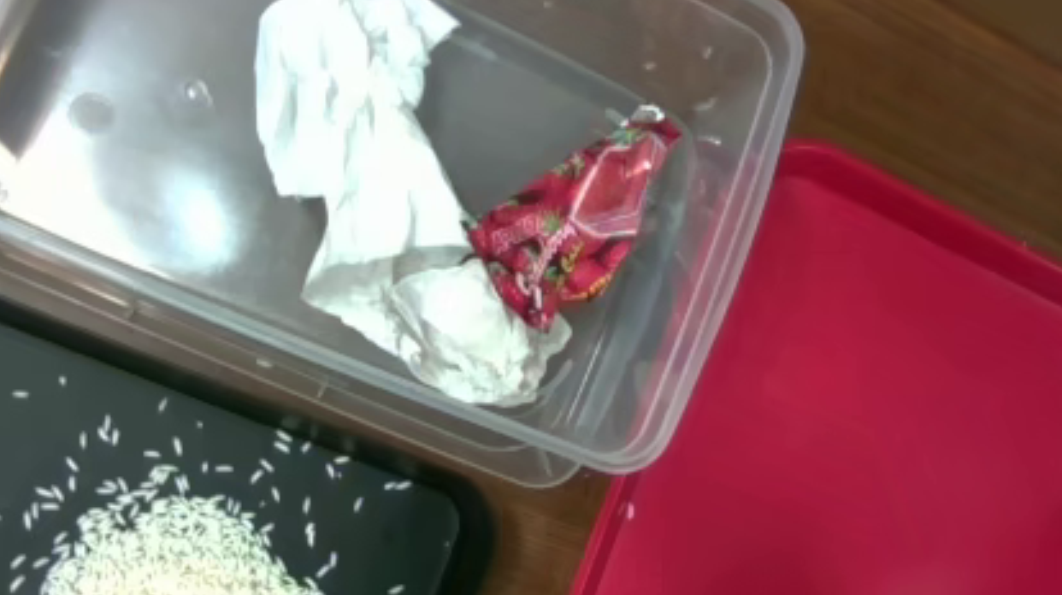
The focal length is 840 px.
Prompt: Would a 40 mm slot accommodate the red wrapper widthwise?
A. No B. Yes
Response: A. No

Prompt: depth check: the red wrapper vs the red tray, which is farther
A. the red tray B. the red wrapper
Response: A. the red tray

